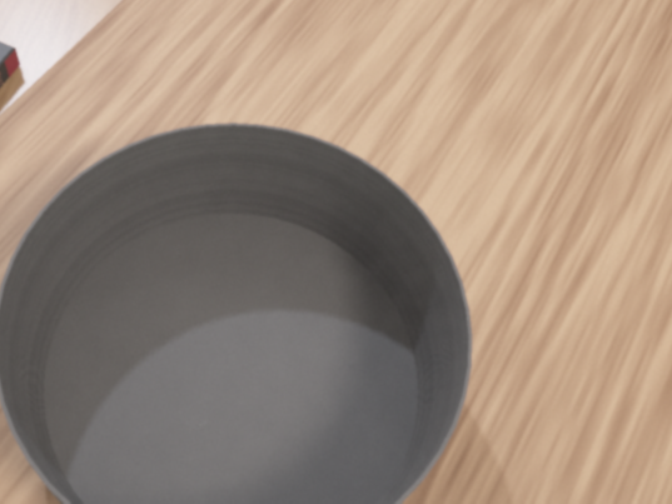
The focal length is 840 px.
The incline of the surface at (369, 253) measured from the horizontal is 79°.
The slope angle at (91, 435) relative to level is 0°.
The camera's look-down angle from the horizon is 60°.
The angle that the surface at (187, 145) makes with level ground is 89°.
